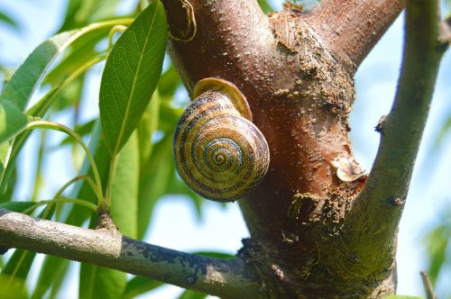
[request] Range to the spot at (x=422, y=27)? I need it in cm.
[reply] Around 18.0 centimetres.
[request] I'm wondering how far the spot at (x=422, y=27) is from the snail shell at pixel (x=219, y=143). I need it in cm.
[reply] Around 7.7 centimetres.
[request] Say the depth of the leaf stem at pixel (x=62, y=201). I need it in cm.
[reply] Around 24.6 centimetres.
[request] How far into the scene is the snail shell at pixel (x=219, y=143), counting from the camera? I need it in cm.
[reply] Around 24.2 centimetres.
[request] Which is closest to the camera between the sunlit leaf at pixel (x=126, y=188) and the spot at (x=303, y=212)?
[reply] The spot at (x=303, y=212).
